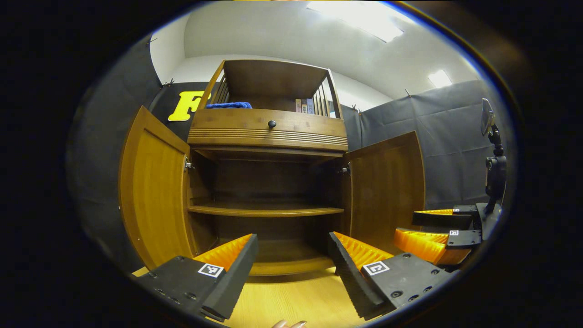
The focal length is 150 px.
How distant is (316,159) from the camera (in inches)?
24.66

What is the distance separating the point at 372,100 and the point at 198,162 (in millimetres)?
2338

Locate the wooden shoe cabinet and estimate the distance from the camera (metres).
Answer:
(266, 132), 0.474 metres

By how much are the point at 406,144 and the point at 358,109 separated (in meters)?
1.445

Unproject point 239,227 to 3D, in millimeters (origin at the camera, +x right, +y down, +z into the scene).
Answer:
(-296, 407, 763)

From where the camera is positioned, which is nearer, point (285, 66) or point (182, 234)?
point (182, 234)

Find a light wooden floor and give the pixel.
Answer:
[296, 295]

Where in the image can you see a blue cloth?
(227,105)

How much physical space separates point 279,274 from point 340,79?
244.7 cm

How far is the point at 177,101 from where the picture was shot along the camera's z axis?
0.790 m

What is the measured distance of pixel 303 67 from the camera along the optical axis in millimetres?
656

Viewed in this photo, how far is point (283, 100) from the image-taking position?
95.5 centimetres

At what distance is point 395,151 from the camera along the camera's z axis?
0.313 metres

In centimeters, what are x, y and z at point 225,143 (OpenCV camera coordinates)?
(-21.1, -8.7, 44.0)

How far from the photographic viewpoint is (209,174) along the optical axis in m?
0.659

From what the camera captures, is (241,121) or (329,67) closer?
(241,121)

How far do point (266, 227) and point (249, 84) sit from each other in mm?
1041

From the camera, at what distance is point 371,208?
0.379 meters

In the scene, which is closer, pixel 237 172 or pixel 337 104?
pixel 337 104

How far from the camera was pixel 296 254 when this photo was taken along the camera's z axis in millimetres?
594
